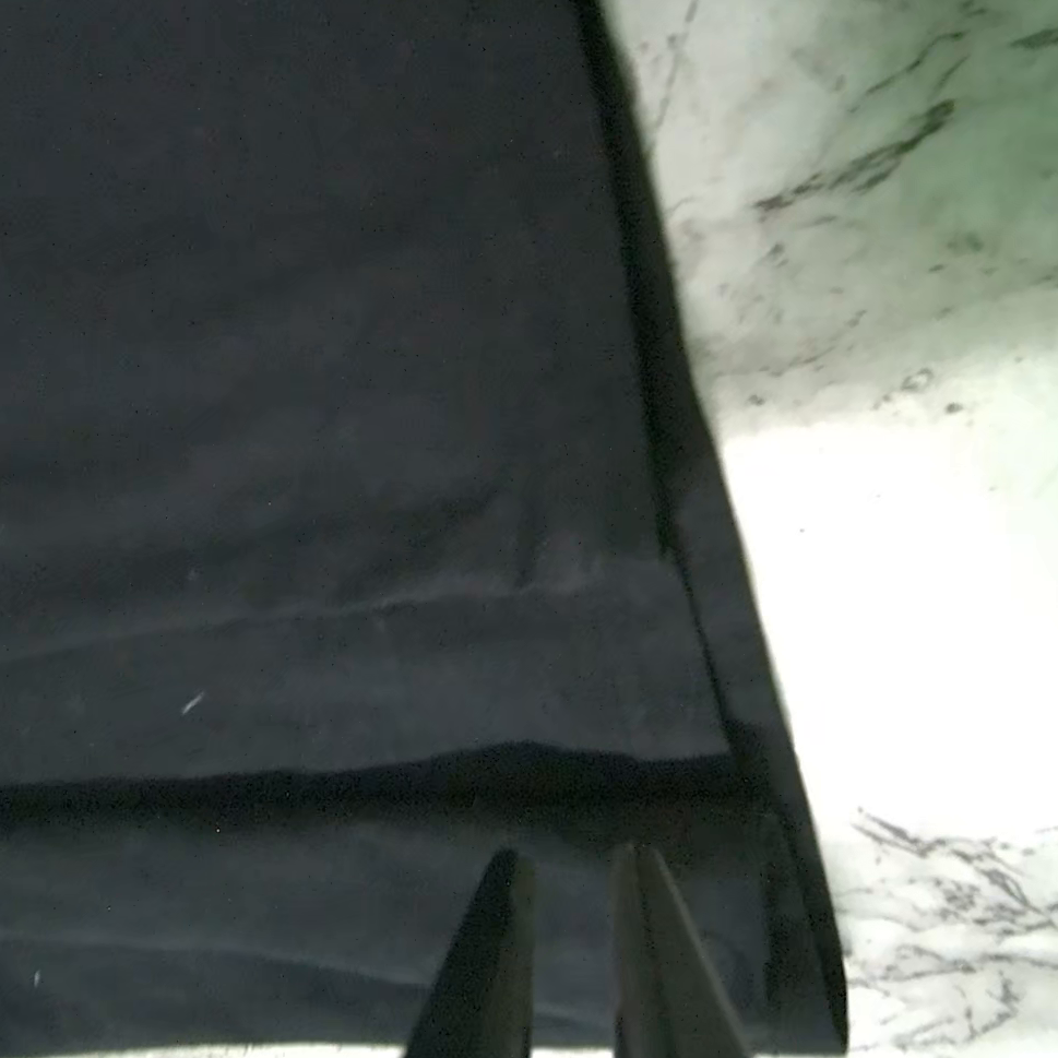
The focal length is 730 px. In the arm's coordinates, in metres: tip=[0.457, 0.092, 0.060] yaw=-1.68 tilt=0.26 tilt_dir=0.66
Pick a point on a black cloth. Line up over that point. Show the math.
Black cloth: pixel (150, 563)
Where the gripper would land: (633, 684)
Offset right in the picture ≈ -0.103 m
Offset up in the picture ≈ 0.016 m
Picture right, in the arm's axes = (cos(yaw), sin(yaw)) = (cos(-1.68), sin(-1.68)) = (-0.109, -0.994)
Picture up, in the arm's axes = (-sin(yaw), cos(yaw)) = (0.994, -0.109)
Move = offset right × picture right + offset up × picture up = -0.103 × (-0.109, -0.994) + 0.016 × (0.994, -0.109) = (0.027, 0.101) m
Target = tip + move = (0.457, 0.092) + (0.027, 0.101) = (0.484, 0.193) m
Length of the move = √(0.027² + 0.101²) = 0.105 m
Lined up already (within 0.02 m)? 0.105 ≥ 0.02, so no
